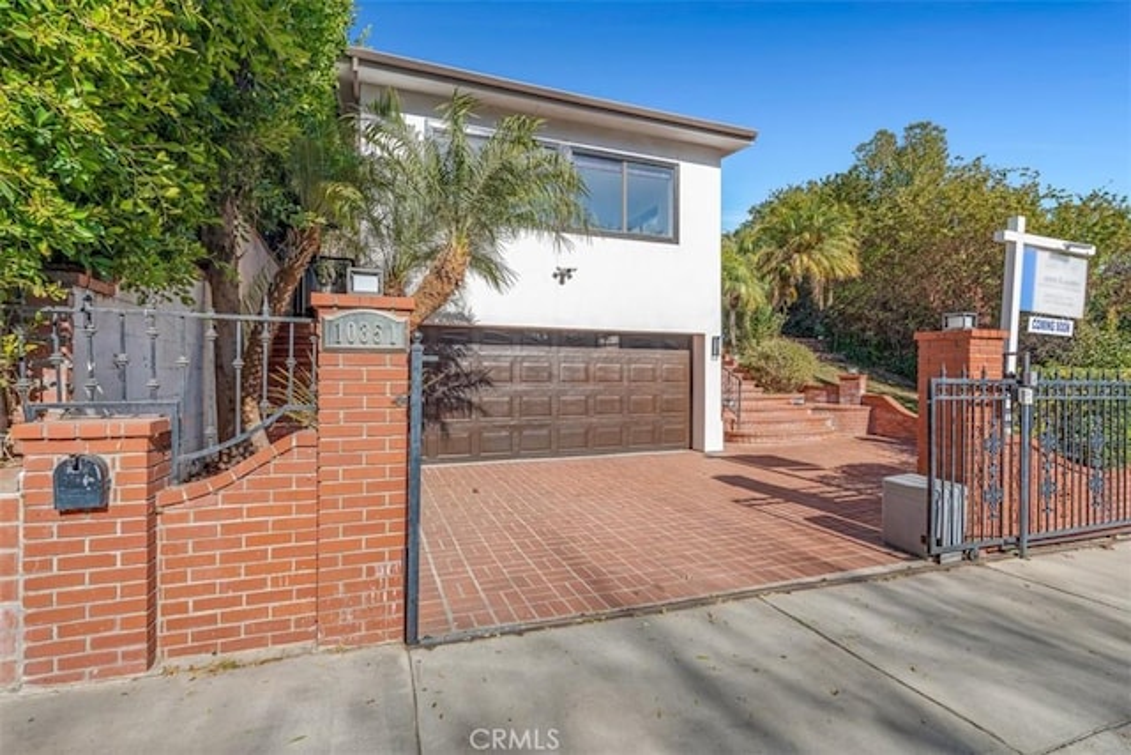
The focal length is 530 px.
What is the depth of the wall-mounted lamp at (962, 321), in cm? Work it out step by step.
Endpoints: (942, 321), (977, 320)
True size ≈ 34.8 cm
Apparent size = √((977 - 942)² + (321 - 320)²) = 35 px
Depth = focal length × true size / apparent size = 530 × 34.8 / 35 = 527.0 cm
